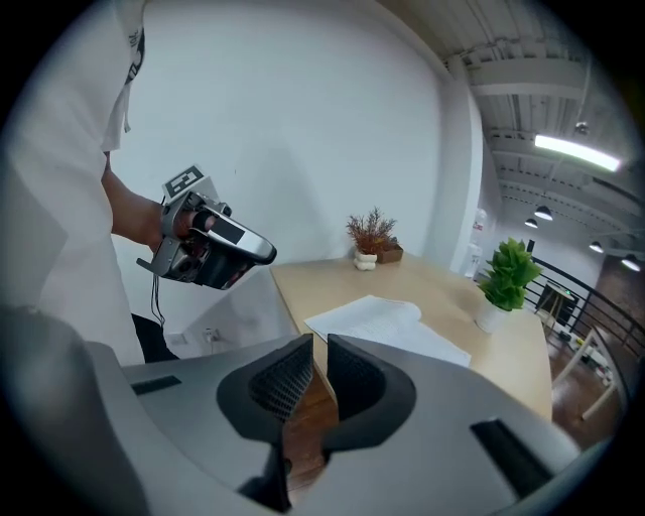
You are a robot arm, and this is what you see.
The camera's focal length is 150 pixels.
Question: The spot at pixel [412, 326] — depth?
Answer: 34.0 centimetres.

Question: what is distance of the spot at pixel [260, 337] to the camera
Answer: 77.8 centimetres.

Question: Find the depth of the book near [388, 326].
Answer: 29.2 centimetres.

Question: Which object lies further away from the lens, the spot at pixel [410, 207] or the spot at pixel [386, 324]?
Answer: The spot at pixel [410, 207].

Question: Are the camera and the spot at pixel [257, 295] separated by more than 100 centimetres?
Answer: No.

Question: Is the spot at pixel [433, 302] nearer to the camera than the spot at pixel [452, 239], or the other way round?
Answer: The spot at pixel [433, 302].

